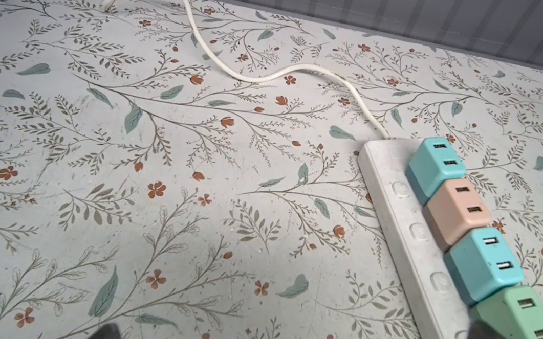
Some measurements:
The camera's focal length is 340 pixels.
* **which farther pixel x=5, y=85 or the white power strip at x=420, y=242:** pixel x=5, y=85
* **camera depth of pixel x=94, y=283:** 0.280 metres
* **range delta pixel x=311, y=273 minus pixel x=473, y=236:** 0.047 metres
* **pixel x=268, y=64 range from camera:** 0.455 metres
